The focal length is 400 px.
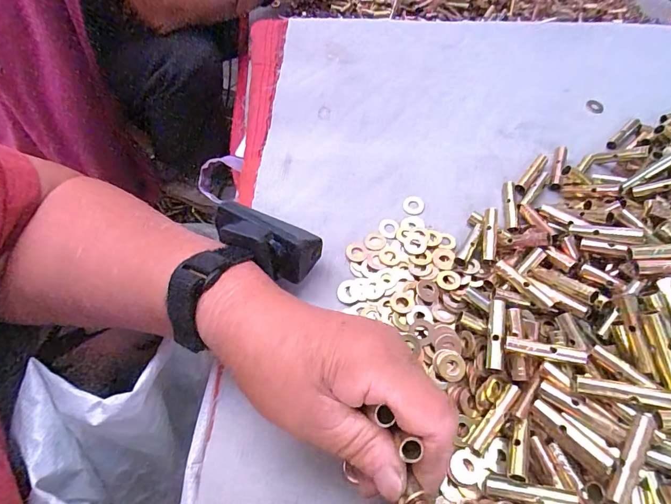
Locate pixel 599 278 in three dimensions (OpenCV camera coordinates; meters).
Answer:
(0.170, 0.017, 0.250)

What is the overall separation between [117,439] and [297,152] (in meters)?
0.254

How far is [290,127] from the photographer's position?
0.349 m

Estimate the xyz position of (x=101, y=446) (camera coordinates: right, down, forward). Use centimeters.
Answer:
(-17.3, 14.5, 31.0)

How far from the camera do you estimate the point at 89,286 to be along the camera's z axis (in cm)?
24.7

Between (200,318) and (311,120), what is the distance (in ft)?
0.672

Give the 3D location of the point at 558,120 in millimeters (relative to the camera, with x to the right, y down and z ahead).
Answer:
(209, -123, 365)

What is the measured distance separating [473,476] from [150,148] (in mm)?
800

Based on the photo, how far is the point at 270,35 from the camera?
16.05 inches

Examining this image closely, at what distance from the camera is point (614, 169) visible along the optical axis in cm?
33.3

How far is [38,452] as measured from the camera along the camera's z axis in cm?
26.8

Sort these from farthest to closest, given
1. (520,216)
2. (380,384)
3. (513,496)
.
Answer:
(520,216) > (513,496) > (380,384)

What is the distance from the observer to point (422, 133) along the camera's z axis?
0.348 meters

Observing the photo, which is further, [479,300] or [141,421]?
[141,421]

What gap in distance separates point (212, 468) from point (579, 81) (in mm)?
450

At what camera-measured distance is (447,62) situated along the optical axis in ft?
1.290

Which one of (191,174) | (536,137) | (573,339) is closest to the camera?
(573,339)

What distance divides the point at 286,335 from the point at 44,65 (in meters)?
0.777

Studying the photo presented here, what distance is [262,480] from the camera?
0.730ft

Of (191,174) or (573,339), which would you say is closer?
(573,339)

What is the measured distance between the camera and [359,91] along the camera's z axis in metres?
0.357

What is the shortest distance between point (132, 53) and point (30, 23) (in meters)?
0.149

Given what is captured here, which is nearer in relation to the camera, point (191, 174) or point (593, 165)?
point (593, 165)
